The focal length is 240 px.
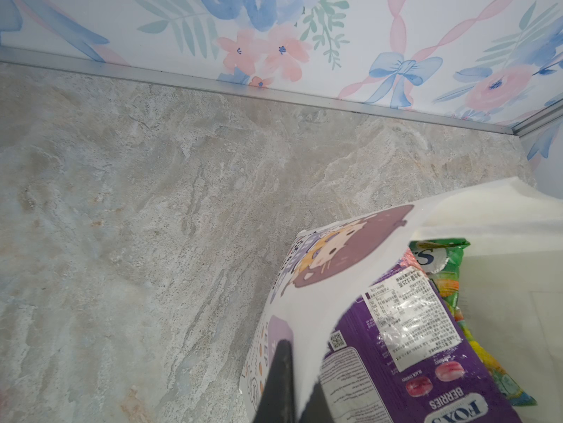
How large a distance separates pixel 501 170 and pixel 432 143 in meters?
0.229

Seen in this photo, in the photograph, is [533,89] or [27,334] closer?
[27,334]

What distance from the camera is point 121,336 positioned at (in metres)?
0.272

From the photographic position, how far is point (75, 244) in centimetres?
28.6

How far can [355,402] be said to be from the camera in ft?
0.569

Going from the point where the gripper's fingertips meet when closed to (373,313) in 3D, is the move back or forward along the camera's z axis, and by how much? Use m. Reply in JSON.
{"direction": "forward", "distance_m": 0.081}

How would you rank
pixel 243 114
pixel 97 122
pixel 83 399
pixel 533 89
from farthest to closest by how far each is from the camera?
pixel 533 89
pixel 243 114
pixel 97 122
pixel 83 399

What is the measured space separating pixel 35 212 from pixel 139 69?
22.8cm

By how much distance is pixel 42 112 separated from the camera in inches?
12.59

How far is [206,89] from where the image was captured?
393mm

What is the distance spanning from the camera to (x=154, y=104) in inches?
14.23

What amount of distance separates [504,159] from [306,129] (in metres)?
0.568

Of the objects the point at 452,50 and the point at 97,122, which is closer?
the point at 97,122

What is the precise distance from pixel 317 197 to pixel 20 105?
0.400m

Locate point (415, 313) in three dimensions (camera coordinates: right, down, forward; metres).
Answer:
(0.100, 0.071, 0.168)

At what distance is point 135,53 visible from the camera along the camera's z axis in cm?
36.9

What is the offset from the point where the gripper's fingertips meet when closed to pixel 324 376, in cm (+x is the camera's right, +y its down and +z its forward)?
(2.8, 7.0, 8.9)

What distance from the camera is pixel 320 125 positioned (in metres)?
0.437

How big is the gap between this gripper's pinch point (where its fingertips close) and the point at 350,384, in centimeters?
11.8

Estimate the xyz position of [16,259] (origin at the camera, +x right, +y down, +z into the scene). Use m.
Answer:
(-0.281, 0.048, 0.270)

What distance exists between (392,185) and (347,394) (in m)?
0.363

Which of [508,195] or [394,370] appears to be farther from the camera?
[394,370]

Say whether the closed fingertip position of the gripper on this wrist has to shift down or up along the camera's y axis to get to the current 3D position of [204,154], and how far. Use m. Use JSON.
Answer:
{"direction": "up", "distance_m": 0.131}

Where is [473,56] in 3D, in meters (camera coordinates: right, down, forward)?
(0.367, -0.275, 0.431)

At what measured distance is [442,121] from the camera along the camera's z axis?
1.815 ft

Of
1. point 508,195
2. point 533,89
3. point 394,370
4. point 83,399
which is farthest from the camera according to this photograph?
point 533,89

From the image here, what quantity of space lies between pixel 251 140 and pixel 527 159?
77.3 cm
